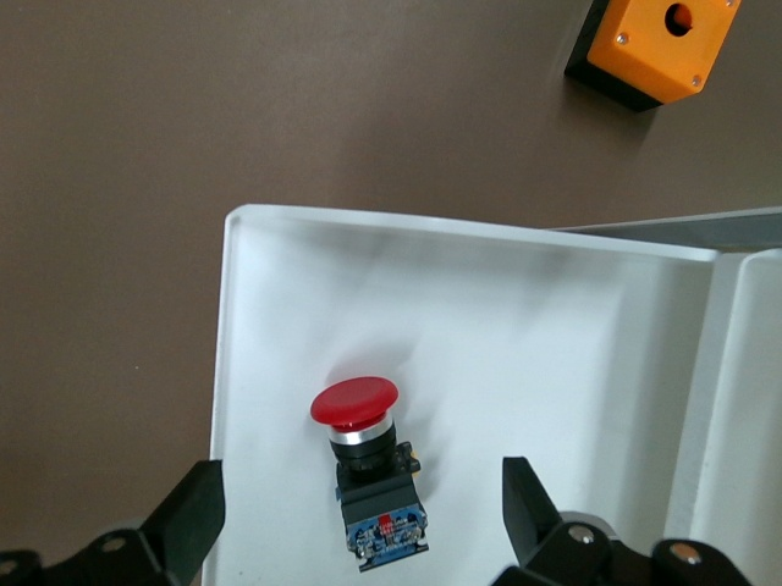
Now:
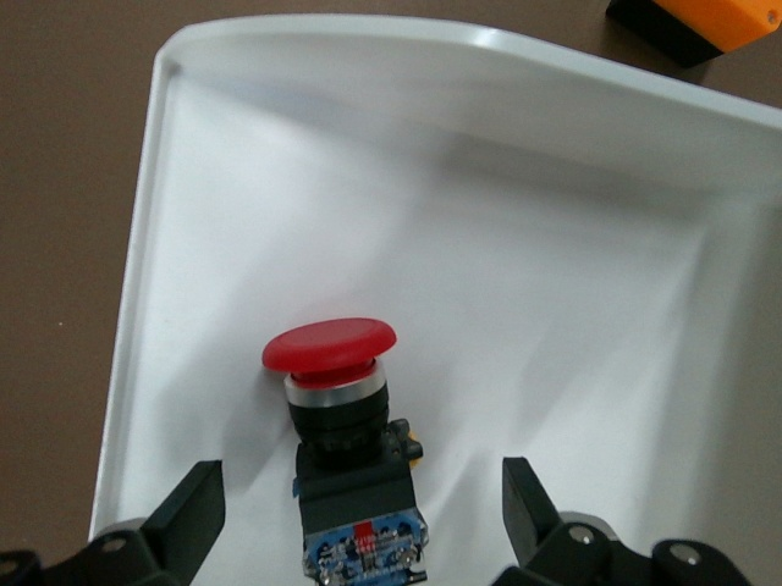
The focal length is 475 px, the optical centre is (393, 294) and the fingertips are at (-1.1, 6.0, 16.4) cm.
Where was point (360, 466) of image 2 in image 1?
[380, 479]
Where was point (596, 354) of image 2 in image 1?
[548, 379]
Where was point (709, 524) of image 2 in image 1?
[638, 492]
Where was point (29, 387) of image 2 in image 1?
[119, 419]
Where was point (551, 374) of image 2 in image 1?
[515, 397]
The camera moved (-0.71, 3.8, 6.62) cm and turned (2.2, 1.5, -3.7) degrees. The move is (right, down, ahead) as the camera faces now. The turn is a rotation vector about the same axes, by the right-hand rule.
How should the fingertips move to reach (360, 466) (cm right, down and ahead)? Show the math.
Match in image 1: (380, 479)
Lens distortion: small
Without the rotation = (380, 479) rotated by (-2.2, -1.5, 3.7) degrees = (355, 499)
Disparity in y = 499 - 466 = 33 px
Pixels from centre = 499 - 294 = 205 px
Depth = (focal length × move down - pixels from centre × move ahead) / disparity = (475 × 3.8 - 205 × 6.62) / 33 = (1805 - 1357.1) / 33 = 447.9 / 33 = 13.6 cm
Right of the camera = (x - centre x) × depth / focal length = (360 - 393) × 13.6 / 475 = -0.9 cm
Down from the camera = (y - centre y) × depth / focal length = (466 - 294) × 13.6 / 475 = 4.9 cm
From the fingertips = (right, down, depth) - fingertips = (-0.9, 4.9, 13.6) - (-1.1, 6.0, 16.4) = (0.2, -1.1, -2.8) cm
Would closing now pinch that exact spot? maybe
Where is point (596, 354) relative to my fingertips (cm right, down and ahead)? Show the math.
Match in image 1: (548, 379)
Lens distortion: small
Without the rotation = (548, 379) rotated by (-2.2, -1.5, 3.7) degrees = (529, 407)
Disparity in x = 529 - 596 = -67 px
Pixels from centre = 529 - 393 = 136 px
Depth = (focal length × move right - pixels from centre × move ahead) / disparity = (475 × (-0.71) - 136 × 6.62) / (-67) = (-337.25 - 900.32) / (-67) = -1237.57 / (-67) = 18.5 cm
Right of the camera = (x - centre x) × depth / focal length = (596 - 393) × 18.5 / 475 = 7.9 cm
Down from the camera = (y - centre y) × depth / focal length = (354 - 294) × 18.5 / 475 = 2.3 cm
From the fingertips = (right, down, depth) - fingertips = (7.9, 2.3, 18.5) - (-1.1, 6.0, 16.4) = (9.0, -3.7, 2.1) cm
Would closing now pinch that exact spot? no
